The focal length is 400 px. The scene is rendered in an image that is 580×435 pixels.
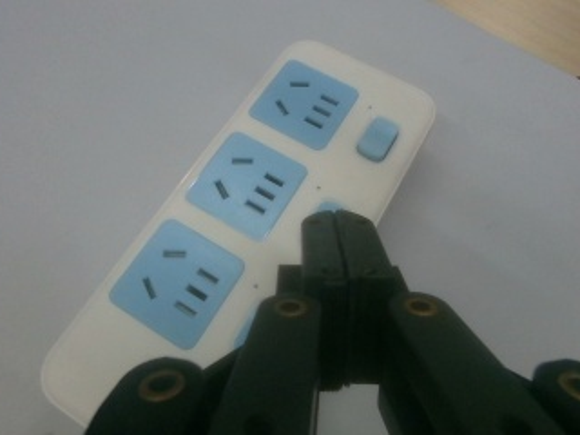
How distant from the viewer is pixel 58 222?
0.573 ft

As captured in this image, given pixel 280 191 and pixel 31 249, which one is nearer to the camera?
pixel 280 191

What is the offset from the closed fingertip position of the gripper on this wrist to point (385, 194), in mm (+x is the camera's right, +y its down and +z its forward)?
(25, -15, 36)

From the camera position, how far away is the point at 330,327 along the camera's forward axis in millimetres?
78

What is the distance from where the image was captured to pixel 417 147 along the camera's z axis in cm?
15.5

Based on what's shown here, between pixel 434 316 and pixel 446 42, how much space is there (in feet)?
0.64

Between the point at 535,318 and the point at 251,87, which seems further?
the point at 251,87

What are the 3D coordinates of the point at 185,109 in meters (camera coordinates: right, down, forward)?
(-0.051, -0.053, 0.196)

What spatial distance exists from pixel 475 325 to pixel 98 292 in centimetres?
14.4

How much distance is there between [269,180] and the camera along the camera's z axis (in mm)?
149

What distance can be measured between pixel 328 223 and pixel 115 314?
0.08 m

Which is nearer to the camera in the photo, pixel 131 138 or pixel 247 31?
pixel 131 138

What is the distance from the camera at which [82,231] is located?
17.3cm

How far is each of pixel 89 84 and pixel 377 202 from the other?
15.8 cm

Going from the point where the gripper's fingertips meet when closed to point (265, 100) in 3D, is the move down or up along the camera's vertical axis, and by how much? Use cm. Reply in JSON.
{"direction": "up", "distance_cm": 5.5}

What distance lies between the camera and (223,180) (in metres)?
0.15

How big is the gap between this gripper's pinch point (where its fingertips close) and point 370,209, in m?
0.04

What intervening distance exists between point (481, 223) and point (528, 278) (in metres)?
0.03

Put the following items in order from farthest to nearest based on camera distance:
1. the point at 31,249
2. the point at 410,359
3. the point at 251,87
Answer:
the point at 251,87
the point at 31,249
the point at 410,359

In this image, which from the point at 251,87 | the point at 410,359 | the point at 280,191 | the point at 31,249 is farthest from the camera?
the point at 251,87

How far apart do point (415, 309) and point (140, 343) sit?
0.09 metres

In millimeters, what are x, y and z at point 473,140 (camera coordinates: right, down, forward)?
(90, -38, 190)

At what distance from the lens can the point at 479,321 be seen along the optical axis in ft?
0.52

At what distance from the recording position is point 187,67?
20.5cm

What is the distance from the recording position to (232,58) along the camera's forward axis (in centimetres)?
20.8

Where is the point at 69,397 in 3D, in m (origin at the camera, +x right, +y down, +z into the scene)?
(-0.068, 0.056, 0.122)

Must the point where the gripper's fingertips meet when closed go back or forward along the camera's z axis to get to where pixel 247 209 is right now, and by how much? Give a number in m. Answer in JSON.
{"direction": "forward", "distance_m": 0.032}
